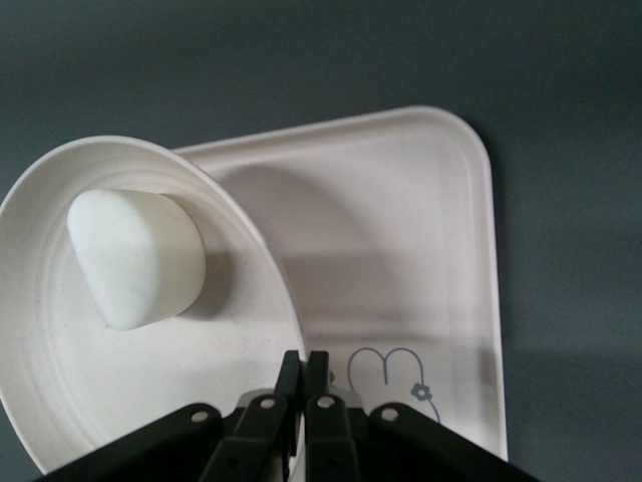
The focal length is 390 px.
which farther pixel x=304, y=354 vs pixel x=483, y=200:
Pixel x=483, y=200
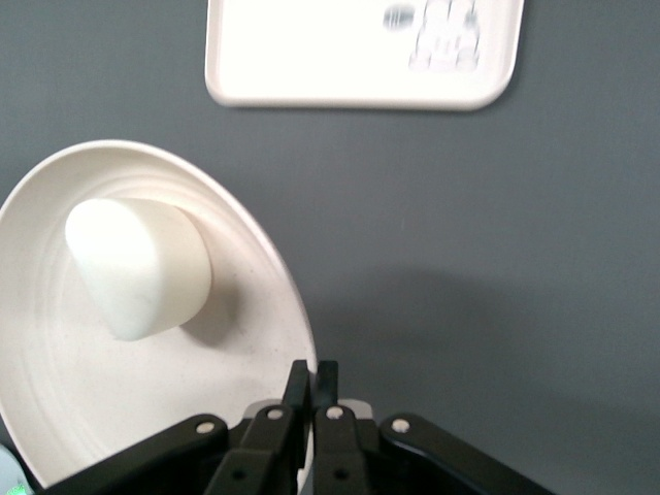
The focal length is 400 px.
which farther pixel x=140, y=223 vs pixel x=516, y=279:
Pixel x=516, y=279
